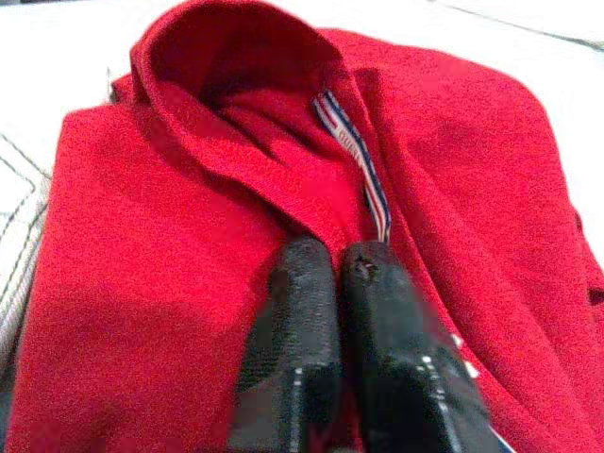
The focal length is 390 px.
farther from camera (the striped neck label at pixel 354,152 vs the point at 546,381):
the striped neck label at pixel 354,152
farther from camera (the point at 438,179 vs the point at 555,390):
the point at 438,179
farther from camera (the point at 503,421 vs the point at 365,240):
the point at 365,240
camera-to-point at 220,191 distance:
0.104m
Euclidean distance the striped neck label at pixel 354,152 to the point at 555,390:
0.079m
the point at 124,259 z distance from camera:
0.088m
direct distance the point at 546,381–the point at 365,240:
0.054m
